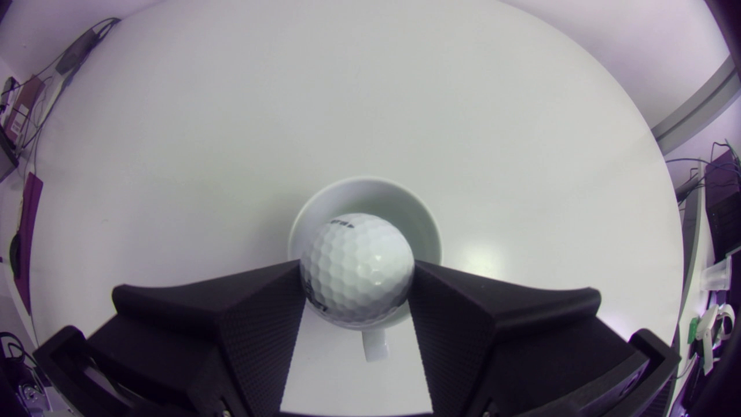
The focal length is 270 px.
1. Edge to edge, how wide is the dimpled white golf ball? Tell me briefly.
About 5.2 centimetres across.
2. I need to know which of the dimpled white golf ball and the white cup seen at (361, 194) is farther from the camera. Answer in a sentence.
The white cup, it's more distant.
